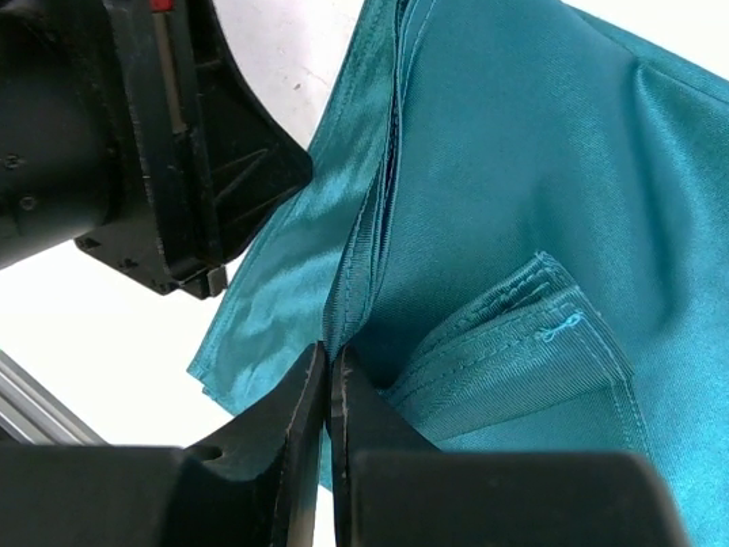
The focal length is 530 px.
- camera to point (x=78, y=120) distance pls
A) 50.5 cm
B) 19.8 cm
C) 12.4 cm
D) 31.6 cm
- C)
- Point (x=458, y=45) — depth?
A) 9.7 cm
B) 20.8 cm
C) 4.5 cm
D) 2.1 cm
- B)
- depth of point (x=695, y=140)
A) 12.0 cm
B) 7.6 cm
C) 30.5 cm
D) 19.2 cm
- D)
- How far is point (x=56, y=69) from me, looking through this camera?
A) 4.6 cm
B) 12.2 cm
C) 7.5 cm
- B)
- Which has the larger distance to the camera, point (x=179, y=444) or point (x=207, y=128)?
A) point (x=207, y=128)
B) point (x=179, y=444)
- B)
